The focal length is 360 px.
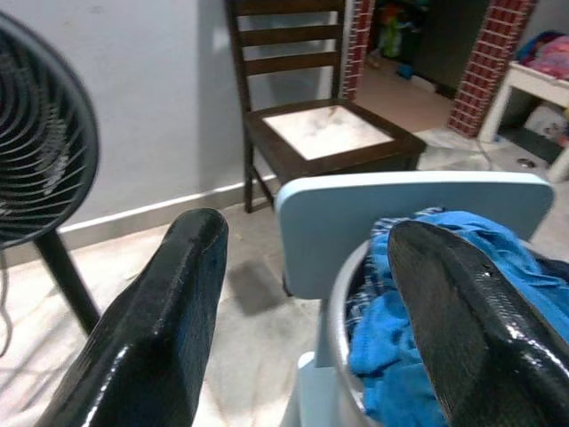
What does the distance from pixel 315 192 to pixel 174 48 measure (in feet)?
2.547

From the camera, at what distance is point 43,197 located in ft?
1.315

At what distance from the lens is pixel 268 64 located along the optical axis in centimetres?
105.2

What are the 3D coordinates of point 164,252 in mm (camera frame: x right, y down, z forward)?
(-25, 8, 74)

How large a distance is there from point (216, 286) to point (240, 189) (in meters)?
1.295

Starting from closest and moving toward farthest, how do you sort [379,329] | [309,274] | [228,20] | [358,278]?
[379,329]
[358,278]
[309,274]
[228,20]

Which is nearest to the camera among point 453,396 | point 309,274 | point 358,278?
point 453,396

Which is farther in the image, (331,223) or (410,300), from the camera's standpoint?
(331,223)

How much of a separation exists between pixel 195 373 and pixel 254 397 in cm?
90.0

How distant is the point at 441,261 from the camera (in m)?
0.075

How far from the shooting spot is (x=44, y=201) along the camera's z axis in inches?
15.86

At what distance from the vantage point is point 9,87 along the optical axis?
34.4cm

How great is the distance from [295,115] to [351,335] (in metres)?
0.848

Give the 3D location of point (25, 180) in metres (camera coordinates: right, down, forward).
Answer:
(-0.284, -0.034, 0.387)

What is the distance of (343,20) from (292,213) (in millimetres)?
901

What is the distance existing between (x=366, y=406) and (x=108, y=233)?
1141mm

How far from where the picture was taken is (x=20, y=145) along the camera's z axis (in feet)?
1.213

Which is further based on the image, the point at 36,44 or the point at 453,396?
the point at 36,44

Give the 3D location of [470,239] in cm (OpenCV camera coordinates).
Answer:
(18.0, 2.8, 34.8)

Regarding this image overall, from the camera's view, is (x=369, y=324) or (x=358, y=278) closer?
(x=369, y=324)

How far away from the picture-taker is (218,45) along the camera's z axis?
3.411 ft

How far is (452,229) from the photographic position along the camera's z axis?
1.217 ft

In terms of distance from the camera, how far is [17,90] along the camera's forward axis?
1.139 ft
